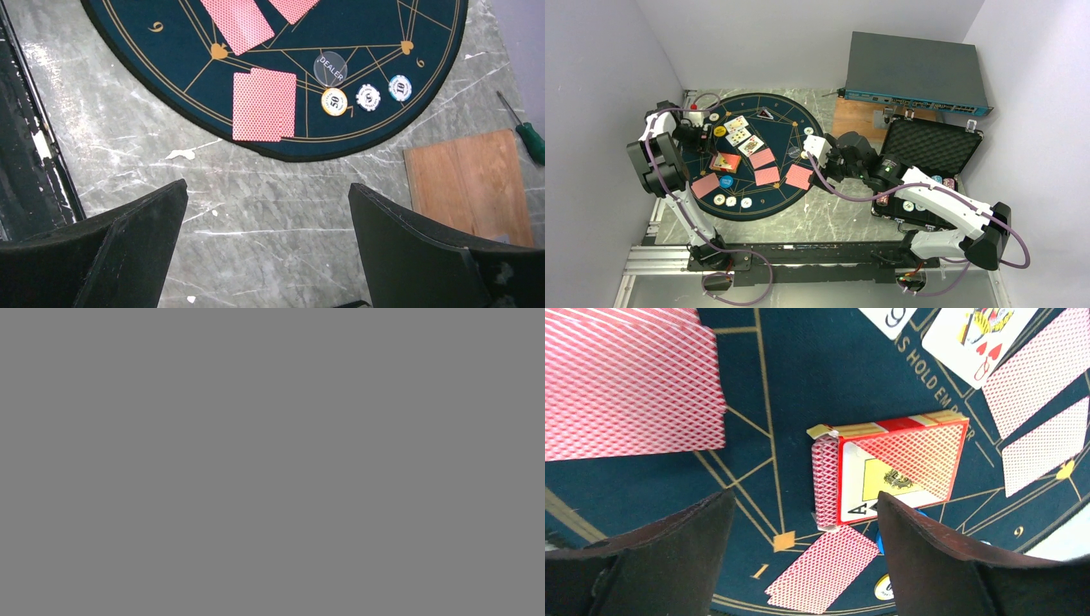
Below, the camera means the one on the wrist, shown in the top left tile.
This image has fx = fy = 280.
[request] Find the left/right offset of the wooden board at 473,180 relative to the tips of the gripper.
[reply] Right 31.9 cm
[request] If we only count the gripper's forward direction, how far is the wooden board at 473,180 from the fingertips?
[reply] 17.2 cm
